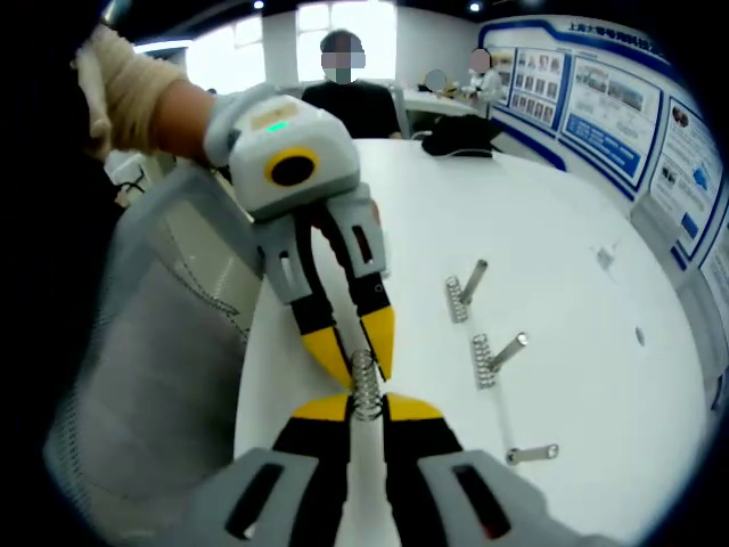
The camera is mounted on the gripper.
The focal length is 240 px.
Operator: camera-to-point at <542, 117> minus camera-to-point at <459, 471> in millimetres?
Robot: approximately 1757mm
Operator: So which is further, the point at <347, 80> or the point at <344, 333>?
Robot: the point at <347, 80>
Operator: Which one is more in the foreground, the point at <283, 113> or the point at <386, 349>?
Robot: the point at <283, 113>
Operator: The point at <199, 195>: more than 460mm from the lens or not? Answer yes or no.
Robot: no
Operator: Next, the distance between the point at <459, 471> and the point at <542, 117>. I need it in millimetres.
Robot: approximately 3429mm
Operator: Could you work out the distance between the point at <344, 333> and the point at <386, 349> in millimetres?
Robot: approximately 91mm
